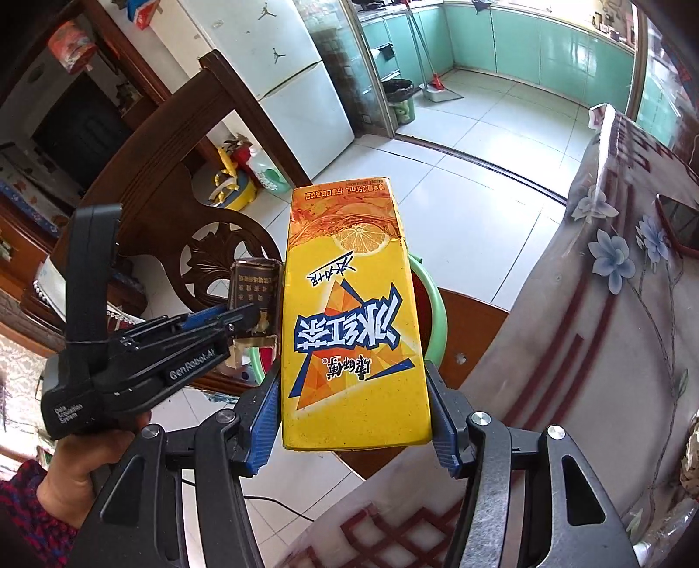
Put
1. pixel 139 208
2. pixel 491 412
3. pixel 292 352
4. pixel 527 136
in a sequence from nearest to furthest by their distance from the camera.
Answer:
pixel 292 352 → pixel 491 412 → pixel 139 208 → pixel 527 136

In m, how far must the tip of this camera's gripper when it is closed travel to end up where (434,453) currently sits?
0.10

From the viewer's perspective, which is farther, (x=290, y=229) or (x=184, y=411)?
(x=184, y=411)

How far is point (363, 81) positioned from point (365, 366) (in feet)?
5.47

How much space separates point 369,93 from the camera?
4.127 ft

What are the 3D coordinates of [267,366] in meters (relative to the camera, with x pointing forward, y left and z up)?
(0.332, 0.109, -0.093)

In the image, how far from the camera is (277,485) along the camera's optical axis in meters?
0.85

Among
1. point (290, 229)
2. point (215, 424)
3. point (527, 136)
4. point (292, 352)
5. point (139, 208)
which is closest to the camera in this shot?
point (215, 424)

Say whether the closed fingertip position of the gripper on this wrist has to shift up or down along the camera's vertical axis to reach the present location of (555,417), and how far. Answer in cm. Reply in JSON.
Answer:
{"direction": "down", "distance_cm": 4.9}

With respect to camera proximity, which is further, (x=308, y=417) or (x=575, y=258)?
(x=575, y=258)

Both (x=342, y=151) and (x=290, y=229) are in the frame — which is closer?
(x=290, y=229)

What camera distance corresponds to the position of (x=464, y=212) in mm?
1085

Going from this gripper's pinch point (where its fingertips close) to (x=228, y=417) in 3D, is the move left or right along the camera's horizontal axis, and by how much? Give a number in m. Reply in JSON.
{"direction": "left", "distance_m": 0.041}

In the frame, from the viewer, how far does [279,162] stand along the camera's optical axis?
354 millimetres

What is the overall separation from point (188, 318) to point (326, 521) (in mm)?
202

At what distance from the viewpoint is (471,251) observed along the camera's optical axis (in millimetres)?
1002

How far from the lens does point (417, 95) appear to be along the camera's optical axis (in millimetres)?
1619

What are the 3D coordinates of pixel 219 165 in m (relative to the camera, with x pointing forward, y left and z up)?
(1.476, 0.858, 0.849)

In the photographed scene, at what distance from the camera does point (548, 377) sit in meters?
0.15

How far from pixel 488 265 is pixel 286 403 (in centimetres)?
104.1

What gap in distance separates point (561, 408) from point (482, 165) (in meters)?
1.37

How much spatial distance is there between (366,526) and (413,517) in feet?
0.12

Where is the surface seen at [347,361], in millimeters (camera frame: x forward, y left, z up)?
(98, 1, -25)

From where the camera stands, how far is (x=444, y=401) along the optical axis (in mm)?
86

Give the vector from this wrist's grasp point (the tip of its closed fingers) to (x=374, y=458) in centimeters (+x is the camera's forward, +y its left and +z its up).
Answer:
(31.3, -4.4, -27.3)

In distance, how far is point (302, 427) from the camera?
3.48 inches

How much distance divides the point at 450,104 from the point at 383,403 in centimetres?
208.0
